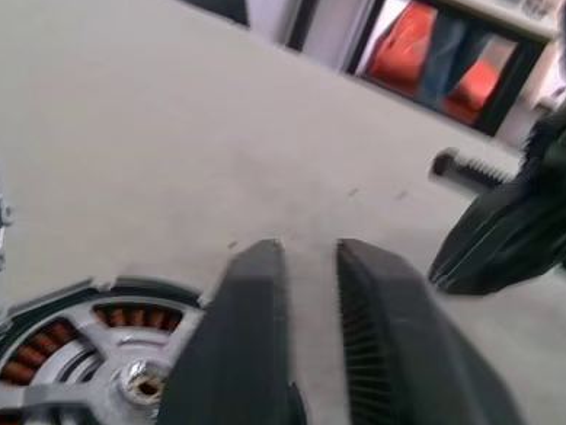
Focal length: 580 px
### What is the depth value of the spot at (x=272, y=194)? [inches]
around 12.6 inches

### What is the depth value of the spot at (x=389, y=205)? [inches]
around 13.9 inches

### What is the depth value of the spot at (x=456, y=342)? [inches]
around 2.8 inches

### What is the depth value of the spot at (x=42, y=393)? [inches]
around 5.6 inches

### What is the depth value of the spot at (x=90, y=422)? [inches]
around 5.7 inches

### What is the depth value of the spot at (x=464, y=262)? [inches]
around 7.4 inches

